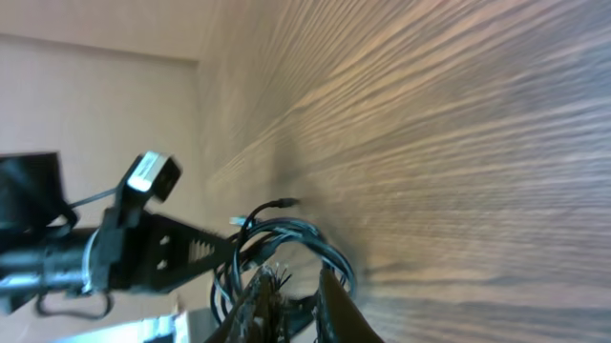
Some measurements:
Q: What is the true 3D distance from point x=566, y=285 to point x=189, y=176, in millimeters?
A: 960mm
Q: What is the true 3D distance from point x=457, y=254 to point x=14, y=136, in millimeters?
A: 1057mm
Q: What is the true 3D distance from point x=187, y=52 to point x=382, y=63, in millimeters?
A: 840mm
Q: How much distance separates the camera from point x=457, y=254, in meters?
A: 0.175m
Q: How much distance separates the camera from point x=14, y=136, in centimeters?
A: 80.2cm
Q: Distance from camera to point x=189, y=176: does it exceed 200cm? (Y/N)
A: N
